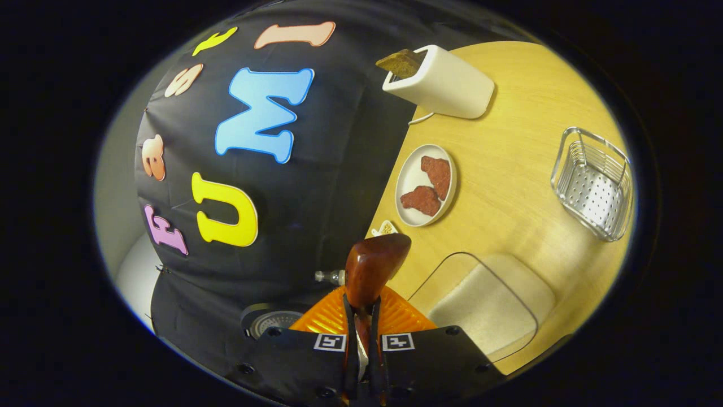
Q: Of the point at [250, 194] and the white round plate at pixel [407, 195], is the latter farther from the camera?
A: No.
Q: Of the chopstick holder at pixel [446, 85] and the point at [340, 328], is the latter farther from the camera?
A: No.
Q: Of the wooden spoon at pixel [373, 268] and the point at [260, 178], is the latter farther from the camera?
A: Yes.
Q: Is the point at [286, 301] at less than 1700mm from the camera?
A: Yes.
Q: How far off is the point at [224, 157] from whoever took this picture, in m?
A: 0.499m.
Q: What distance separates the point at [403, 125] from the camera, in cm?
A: 57.6cm.
